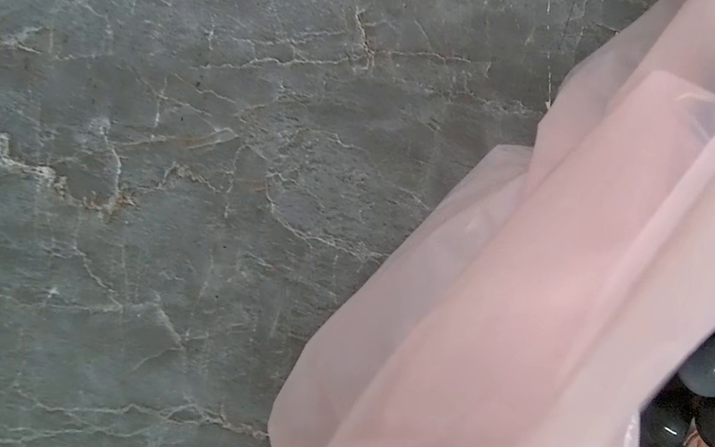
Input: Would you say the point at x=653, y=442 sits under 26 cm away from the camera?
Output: yes
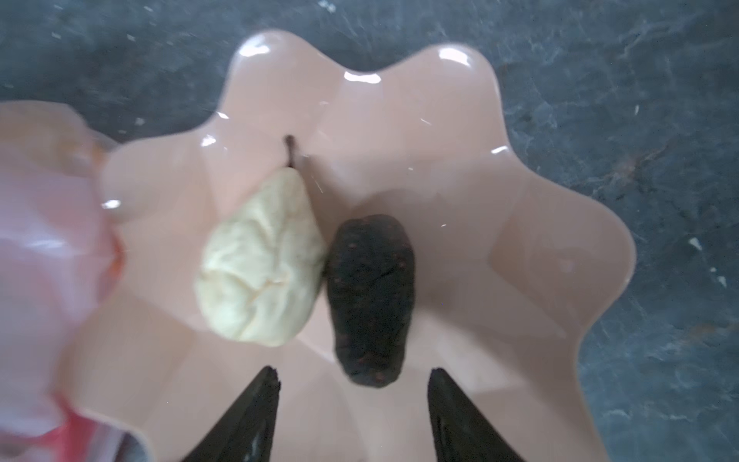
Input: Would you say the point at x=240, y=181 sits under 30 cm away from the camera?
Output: yes
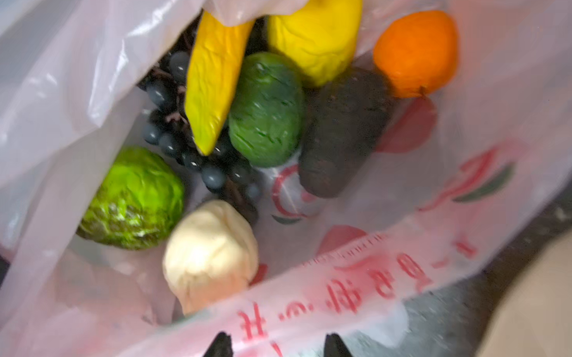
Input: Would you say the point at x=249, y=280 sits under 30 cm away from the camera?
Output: yes
